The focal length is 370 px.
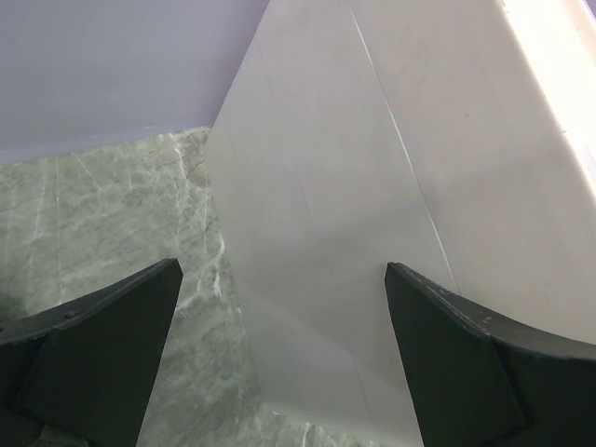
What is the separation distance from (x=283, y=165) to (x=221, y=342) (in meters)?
0.168

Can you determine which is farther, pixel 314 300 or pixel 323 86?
pixel 314 300

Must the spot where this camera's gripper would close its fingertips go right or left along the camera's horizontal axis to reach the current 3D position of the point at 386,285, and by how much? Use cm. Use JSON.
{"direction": "right", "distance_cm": 4.3}

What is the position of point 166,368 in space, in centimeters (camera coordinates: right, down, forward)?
(-10.3, 11.2, 28.5)

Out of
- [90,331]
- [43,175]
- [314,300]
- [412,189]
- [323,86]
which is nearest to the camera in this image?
[90,331]

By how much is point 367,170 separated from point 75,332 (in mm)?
127

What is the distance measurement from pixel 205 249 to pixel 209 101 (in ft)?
0.458

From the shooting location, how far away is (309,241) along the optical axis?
0.218 metres

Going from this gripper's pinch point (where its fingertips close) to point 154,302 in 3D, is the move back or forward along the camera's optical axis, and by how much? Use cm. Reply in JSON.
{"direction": "back", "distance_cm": 2.6}

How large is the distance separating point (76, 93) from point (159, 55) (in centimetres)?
6.6

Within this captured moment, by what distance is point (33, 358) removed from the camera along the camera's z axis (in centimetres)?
6.7

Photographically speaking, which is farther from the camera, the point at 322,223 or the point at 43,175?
the point at 43,175

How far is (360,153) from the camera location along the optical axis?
167mm

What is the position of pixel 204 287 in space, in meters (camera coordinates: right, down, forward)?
(-0.081, 0.054, 0.318)

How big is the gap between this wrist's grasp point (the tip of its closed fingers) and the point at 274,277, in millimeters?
119

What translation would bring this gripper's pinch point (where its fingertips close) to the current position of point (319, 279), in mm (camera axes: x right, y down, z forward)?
(19, 14, 65)

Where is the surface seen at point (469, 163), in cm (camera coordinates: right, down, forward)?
(5.8, -2.1, 12.1)

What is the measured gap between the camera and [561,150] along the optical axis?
94 mm

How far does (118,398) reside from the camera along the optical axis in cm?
10.0

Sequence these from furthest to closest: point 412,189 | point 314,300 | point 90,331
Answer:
point 314,300
point 412,189
point 90,331

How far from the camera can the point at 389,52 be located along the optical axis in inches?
5.64

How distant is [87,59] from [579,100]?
10.54 inches

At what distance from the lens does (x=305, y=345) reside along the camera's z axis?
24.1 cm

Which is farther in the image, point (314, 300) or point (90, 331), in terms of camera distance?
point (314, 300)

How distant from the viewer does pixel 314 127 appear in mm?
196

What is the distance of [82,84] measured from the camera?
25.6 centimetres

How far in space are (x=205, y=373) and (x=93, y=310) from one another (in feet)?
0.757
